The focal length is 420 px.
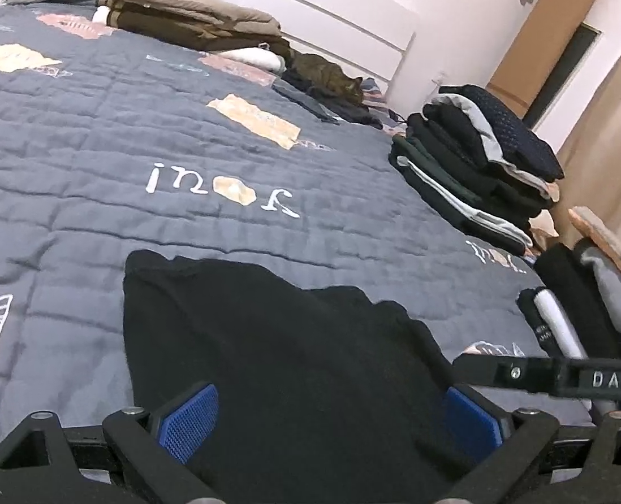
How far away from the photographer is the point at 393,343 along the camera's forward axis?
0.345m

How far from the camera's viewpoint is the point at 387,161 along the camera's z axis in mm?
1061

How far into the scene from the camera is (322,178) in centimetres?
70.7

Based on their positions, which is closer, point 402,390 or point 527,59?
point 402,390

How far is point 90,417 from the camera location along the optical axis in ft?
0.678

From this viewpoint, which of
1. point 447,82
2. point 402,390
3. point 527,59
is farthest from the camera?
point 447,82

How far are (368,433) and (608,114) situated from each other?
1.816 metres

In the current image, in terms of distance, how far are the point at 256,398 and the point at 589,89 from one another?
202.1cm

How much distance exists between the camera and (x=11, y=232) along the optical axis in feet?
0.933

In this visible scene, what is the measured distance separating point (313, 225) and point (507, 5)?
2104 millimetres

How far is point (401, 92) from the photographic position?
1971 millimetres

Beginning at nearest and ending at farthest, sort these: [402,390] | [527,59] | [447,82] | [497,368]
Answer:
[497,368] → [402,390] → [527,59] → [447,82]

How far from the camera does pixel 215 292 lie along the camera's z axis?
0.293 m

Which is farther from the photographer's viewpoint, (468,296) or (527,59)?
(527,59)

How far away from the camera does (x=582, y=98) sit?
1568 millimetres

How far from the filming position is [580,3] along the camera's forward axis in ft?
4.965

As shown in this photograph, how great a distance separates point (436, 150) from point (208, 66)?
67.8cm

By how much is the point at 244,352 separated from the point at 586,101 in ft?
6.464

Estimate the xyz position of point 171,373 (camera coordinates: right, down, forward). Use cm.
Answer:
(-8.2, 7.0, 23.1)

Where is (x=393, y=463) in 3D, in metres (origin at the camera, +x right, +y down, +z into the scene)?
(0.051, 0.131, 0.236)

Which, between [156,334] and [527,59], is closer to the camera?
[156,334]

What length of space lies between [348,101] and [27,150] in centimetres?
114.6

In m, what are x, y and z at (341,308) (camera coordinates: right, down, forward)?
(0.027, 0.050, 0.376)
